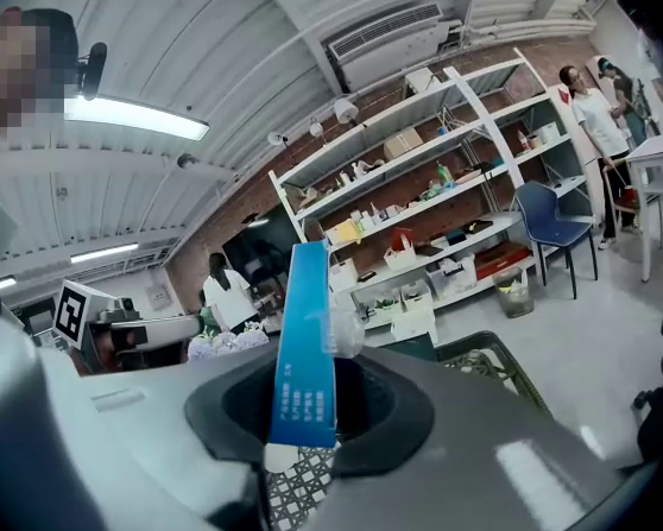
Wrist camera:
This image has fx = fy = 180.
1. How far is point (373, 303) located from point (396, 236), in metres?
~0.85m
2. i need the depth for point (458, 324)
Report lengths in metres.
~1.32m
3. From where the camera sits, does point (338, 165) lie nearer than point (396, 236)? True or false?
false
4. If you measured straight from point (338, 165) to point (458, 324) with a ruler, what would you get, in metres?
~2.00m
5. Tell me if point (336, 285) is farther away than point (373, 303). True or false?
false
